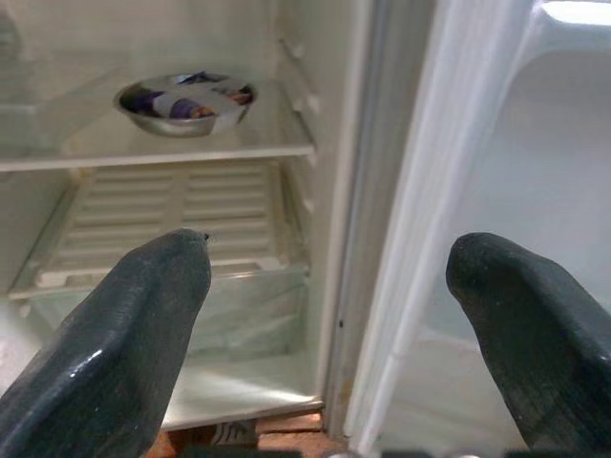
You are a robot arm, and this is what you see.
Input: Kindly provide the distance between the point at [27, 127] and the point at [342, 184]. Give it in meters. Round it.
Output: About 0.33 meters.
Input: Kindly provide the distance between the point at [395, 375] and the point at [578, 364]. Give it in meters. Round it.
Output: About 0.27 meters.
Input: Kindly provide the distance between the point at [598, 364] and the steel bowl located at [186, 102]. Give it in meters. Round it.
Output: About 0.45 meters.
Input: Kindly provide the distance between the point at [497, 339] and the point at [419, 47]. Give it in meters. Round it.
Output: About 0.17 meters.
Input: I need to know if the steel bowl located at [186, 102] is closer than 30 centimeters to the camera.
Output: nope
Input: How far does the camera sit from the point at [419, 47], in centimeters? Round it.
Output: Looks like 21 centimeters.
